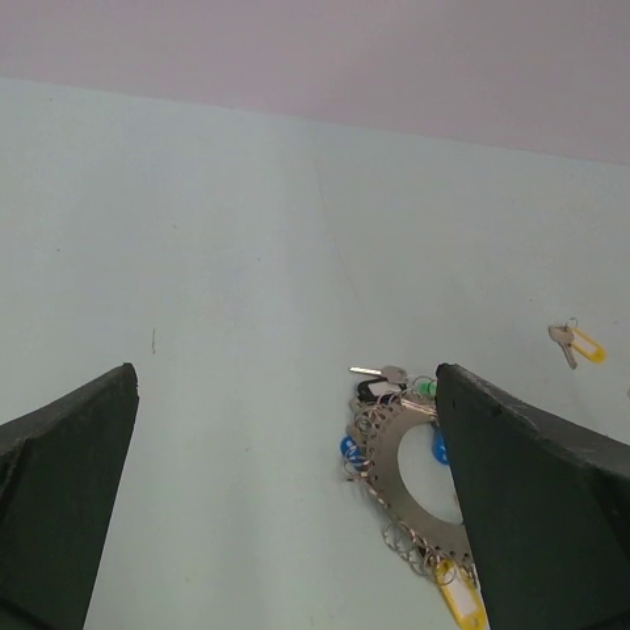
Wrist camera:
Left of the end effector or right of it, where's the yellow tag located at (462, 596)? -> right
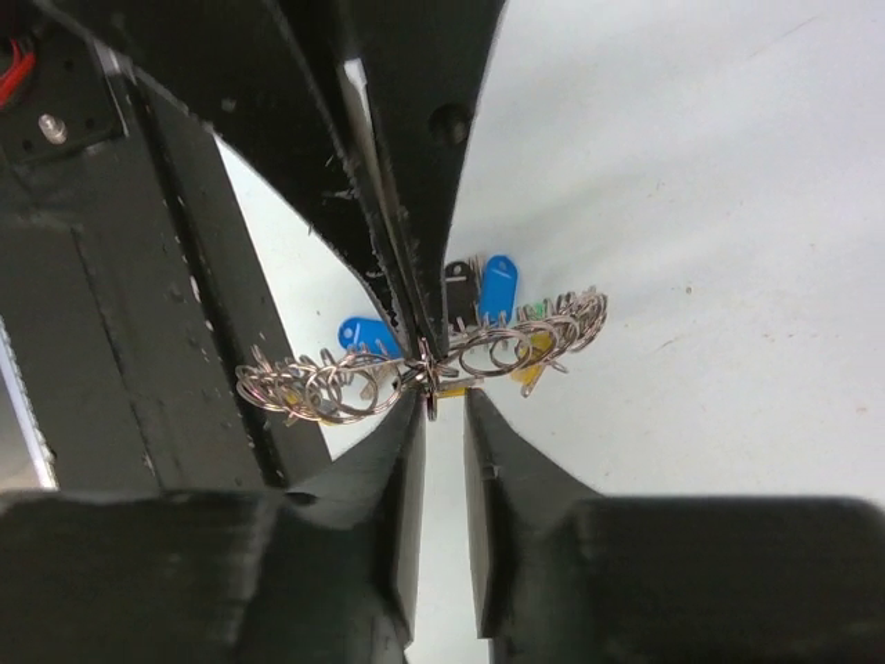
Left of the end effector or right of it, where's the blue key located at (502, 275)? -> right
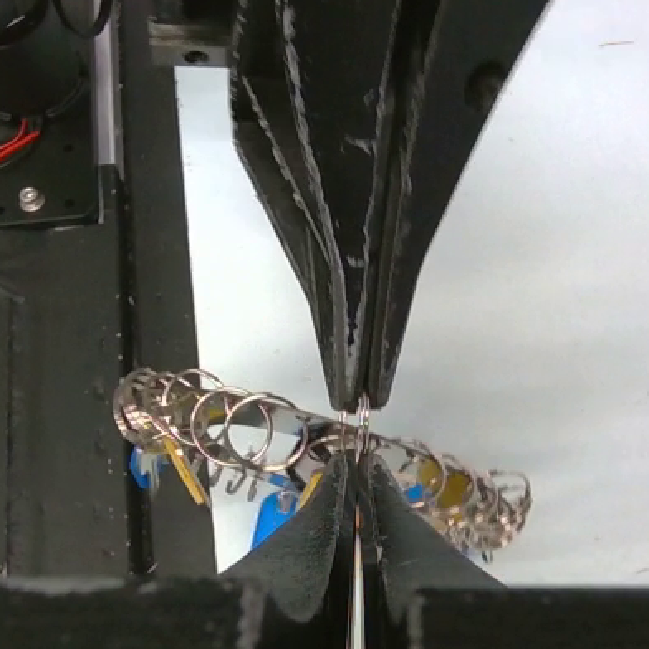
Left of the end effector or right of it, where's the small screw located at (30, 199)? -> left
